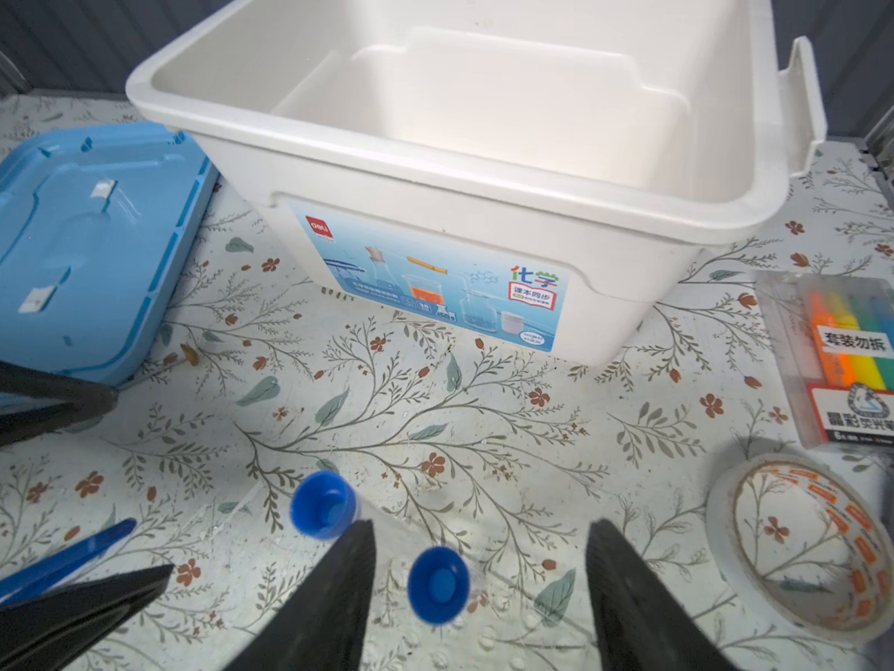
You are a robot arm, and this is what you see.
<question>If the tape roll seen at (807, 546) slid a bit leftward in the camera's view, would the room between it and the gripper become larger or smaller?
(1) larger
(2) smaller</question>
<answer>2</answer>
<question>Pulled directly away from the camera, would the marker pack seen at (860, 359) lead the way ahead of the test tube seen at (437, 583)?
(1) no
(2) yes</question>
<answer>2</answer>
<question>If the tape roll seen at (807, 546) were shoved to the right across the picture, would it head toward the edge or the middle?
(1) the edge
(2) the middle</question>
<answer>1</answer>
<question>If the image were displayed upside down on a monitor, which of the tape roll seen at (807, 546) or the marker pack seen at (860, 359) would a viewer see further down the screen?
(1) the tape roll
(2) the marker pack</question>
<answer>2</answer>
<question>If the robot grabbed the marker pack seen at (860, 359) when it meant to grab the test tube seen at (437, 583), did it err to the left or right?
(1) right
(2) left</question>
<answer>1</answer>
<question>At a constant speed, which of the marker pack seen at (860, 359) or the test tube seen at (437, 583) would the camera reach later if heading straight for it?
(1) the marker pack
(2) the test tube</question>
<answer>1</answer>
